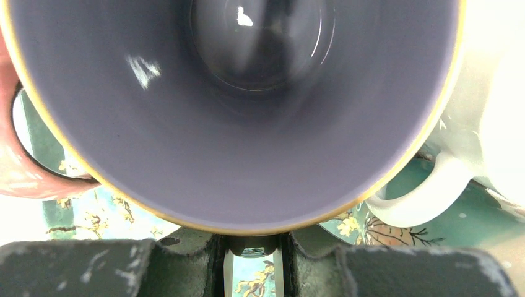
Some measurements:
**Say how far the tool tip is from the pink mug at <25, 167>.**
~10.0 cm

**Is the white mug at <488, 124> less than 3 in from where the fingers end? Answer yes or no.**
no

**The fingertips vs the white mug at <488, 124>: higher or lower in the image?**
lower

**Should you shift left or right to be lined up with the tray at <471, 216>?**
right

